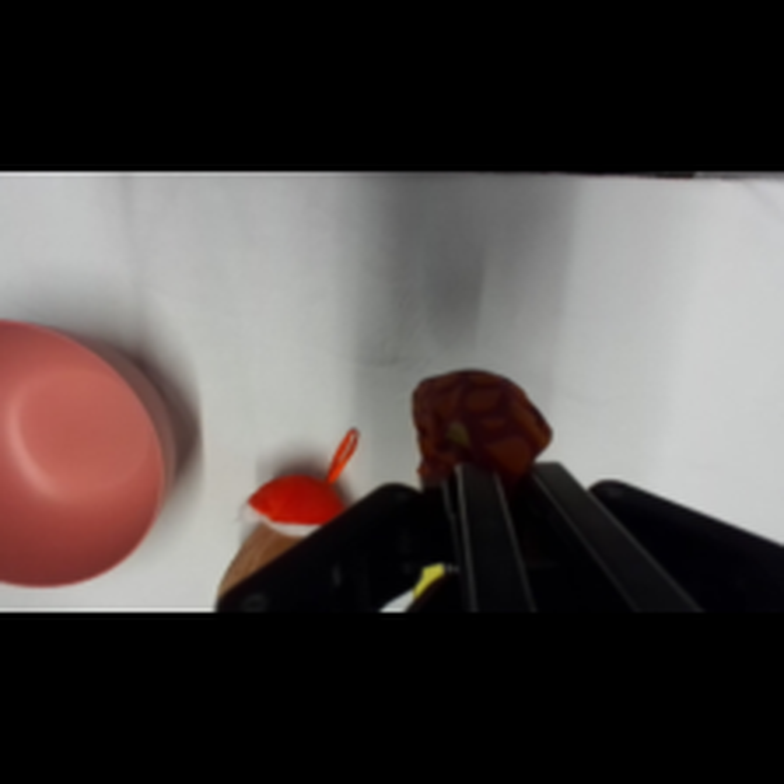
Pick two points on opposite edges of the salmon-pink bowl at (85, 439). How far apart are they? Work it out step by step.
Real size ≈ 15.9 cm
Edge pixels: (87, 344), (87, 579)
Apparent size = 579 − 344 = 235 px
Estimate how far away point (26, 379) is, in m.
0.30
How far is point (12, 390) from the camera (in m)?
0.30
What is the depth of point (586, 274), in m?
0.30
